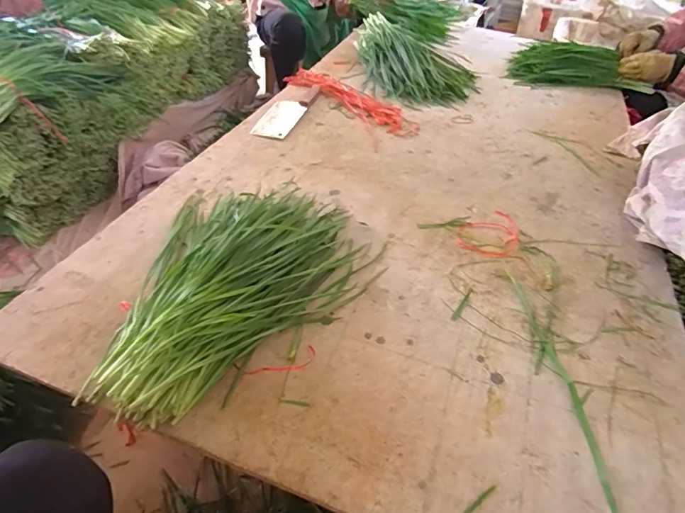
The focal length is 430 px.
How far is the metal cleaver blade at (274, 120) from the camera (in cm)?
106.6
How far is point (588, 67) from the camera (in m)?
1.247
